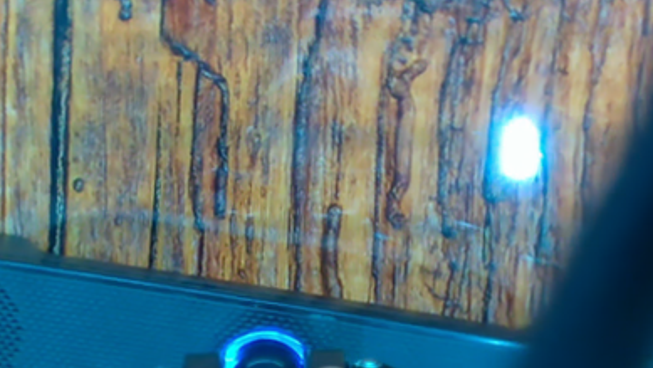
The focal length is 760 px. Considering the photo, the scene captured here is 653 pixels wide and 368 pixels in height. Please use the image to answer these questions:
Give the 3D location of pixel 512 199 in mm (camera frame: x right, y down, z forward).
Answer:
(79, 6, 332)

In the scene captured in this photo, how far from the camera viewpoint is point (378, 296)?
1.114ft

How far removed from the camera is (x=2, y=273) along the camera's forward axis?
0.907 ft

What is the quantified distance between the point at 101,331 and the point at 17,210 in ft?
0.271

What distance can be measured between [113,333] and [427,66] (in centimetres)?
16.5

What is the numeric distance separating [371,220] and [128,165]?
4.29 inches

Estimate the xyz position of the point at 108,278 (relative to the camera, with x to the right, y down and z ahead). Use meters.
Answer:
(-0.082, 0.035, 0.281)

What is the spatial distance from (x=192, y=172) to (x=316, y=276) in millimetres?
72

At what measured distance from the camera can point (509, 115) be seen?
0.325m

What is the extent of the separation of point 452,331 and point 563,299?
78 mm

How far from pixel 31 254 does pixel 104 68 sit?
3.29 inches

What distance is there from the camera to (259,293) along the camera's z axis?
11.53 inches

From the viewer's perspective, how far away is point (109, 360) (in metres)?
0.283

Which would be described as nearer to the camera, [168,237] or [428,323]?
[428,323]

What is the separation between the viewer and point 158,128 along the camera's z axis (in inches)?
12.69

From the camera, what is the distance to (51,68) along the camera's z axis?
316 millimetres

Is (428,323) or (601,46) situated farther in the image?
(601,46)

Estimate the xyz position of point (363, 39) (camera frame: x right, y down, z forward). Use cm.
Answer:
(1.5, -6.0, 31.6)

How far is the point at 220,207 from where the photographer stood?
330 mm

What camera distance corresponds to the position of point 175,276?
0.313 metres
